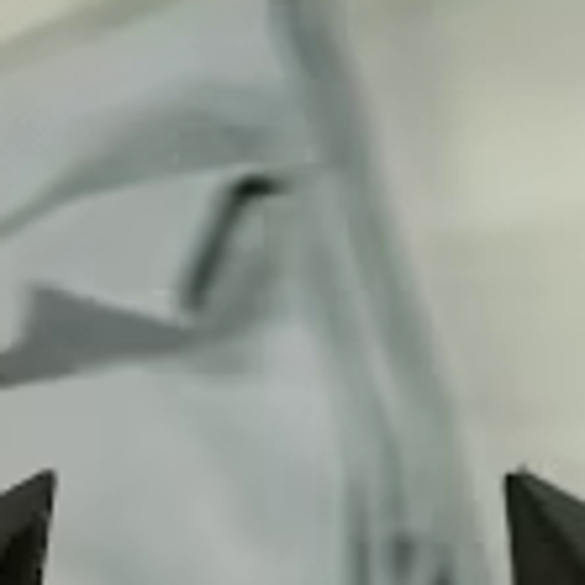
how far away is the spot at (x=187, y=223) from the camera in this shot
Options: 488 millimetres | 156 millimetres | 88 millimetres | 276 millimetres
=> 276 millimetres
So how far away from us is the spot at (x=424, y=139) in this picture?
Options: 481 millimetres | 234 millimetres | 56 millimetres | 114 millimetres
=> 234 millimetres
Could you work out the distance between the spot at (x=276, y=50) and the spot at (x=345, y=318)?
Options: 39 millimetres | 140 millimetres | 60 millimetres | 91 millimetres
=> 60 millimetres
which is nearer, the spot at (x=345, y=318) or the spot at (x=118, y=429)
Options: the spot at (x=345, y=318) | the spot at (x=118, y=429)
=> the spot at (x=345, y=318)
